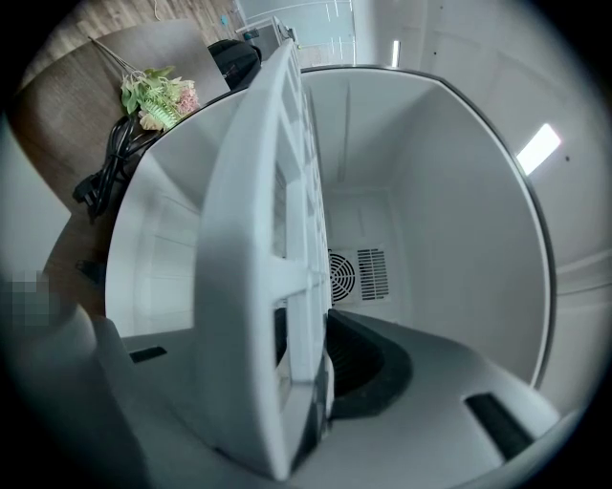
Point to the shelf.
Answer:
(259, 278)

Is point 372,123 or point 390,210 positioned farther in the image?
point 390,210

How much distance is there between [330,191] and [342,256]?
0.421 feet

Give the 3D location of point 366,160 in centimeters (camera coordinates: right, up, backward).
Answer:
(9.3, 12.9, -20.4)

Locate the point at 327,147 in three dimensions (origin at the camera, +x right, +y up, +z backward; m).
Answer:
(0.027, 0.132, -0.180)

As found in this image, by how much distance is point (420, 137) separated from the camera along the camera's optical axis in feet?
0.430

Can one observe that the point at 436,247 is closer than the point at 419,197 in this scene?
Yes

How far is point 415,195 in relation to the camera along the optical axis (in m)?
0.175

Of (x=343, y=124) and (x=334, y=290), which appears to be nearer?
(x=343, y=124)

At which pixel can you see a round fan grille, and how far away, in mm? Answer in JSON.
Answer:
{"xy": [343, 276], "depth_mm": 227}

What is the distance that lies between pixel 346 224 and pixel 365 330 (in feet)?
0.688

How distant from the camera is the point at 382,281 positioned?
8.72 inches

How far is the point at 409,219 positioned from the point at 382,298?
0.136 metres

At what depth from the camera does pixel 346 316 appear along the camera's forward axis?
0.269 ft

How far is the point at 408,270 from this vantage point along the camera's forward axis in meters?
0.213

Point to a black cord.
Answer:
[108,167]

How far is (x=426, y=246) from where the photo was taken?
0.168 meters

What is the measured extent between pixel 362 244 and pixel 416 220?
0.094m

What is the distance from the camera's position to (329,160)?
0.205 meters

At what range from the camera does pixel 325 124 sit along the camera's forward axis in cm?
14.6
